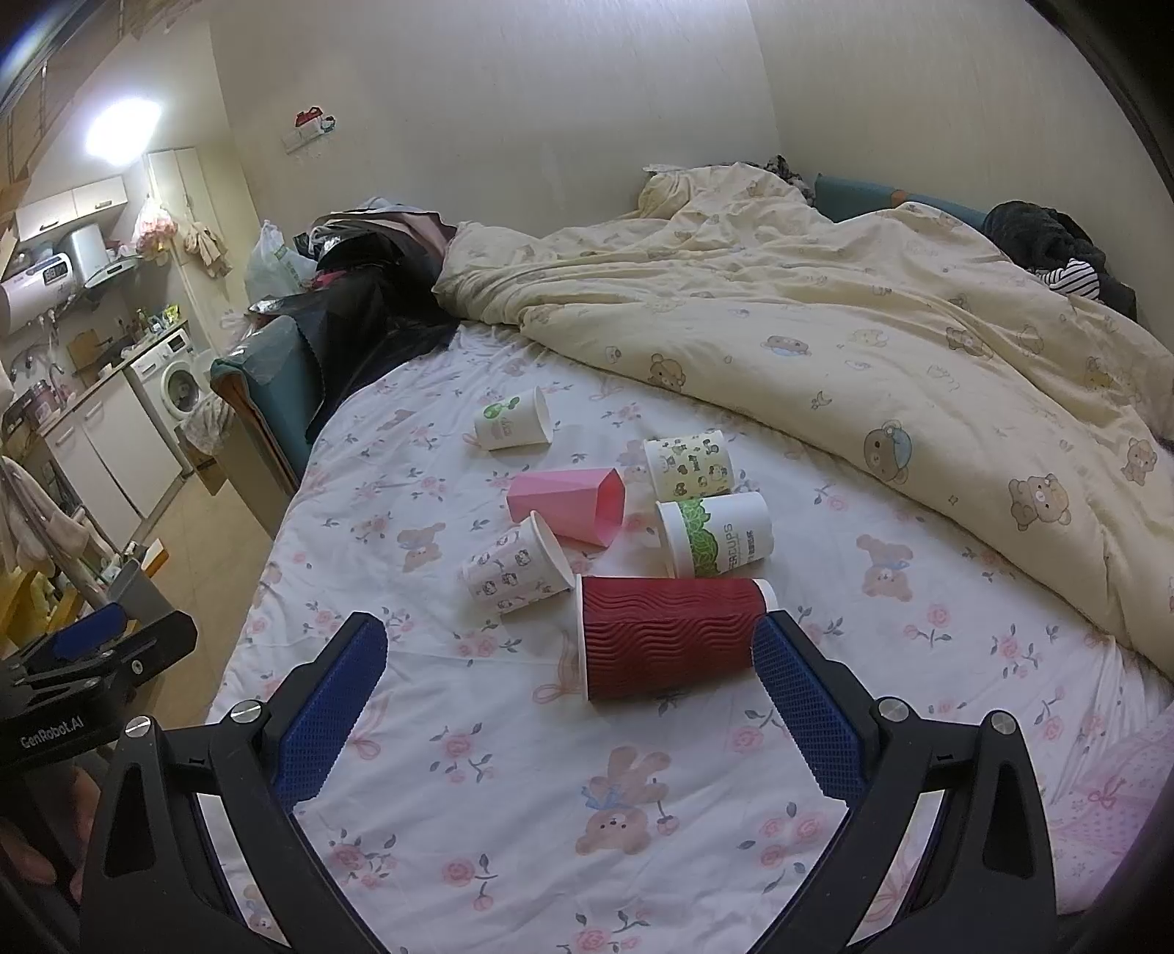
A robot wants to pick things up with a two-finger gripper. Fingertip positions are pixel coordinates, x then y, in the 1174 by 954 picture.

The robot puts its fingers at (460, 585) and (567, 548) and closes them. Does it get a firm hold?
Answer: Yes

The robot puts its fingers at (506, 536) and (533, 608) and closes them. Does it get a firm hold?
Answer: Yes

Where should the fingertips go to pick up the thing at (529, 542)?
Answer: [[460, 581], [570, 553]]

